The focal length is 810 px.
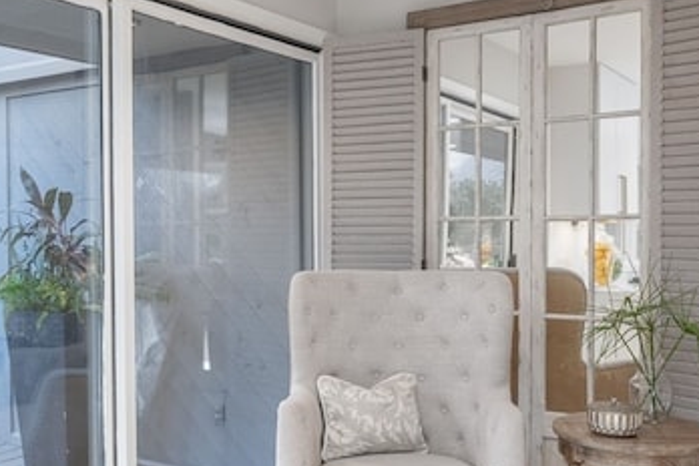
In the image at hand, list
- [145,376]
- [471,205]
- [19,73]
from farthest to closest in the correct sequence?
[471,205], [145,376], [19,73]

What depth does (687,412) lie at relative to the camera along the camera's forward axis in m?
2.89

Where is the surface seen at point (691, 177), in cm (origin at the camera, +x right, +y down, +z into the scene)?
(114, -18, 288)

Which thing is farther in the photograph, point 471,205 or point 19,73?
point 471,205

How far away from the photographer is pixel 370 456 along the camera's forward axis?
2.74 meters

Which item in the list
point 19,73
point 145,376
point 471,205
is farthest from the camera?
point 471,205

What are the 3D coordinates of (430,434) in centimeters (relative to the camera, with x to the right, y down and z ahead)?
(28, 72, 293)

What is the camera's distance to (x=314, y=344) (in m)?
2.96

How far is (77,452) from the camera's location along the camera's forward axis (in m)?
2.51

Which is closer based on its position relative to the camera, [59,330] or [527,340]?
[59,330]

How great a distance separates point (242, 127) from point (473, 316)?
1.19 meters

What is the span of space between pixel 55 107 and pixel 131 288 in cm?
64

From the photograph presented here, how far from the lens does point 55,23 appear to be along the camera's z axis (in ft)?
7.94

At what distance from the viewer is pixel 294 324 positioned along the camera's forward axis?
116 inches

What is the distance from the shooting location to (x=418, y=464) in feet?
8.71

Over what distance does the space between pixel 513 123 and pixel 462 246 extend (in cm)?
53

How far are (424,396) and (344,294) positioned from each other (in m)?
0.47

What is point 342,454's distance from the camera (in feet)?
8.96

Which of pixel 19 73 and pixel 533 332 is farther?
pixel 533 332

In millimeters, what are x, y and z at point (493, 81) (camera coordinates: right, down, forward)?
(563, -605, 3332)

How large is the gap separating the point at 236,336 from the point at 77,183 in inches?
41.2

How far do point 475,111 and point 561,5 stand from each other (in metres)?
0.50

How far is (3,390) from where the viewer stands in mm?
2285
